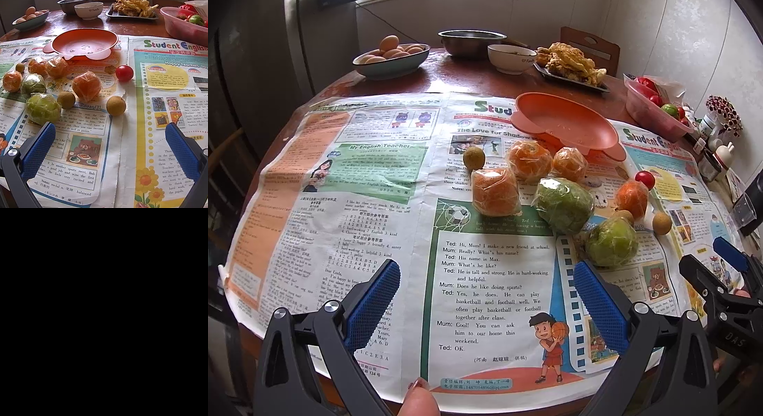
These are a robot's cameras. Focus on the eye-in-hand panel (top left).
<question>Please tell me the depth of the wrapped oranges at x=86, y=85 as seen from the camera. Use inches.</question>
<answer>Around 7.0in.</answer>
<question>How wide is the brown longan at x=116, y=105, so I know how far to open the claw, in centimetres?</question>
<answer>Just about 2.5cm.</answer>
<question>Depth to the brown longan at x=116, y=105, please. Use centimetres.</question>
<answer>It's roughly 16.6cm from the lens.</answer>
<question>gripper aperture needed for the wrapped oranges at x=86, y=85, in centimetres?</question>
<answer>About 3.9cm, judging by the image.</answer>
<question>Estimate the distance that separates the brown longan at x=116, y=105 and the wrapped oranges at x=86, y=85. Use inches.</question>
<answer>My estimate is 1.9in.</answer>
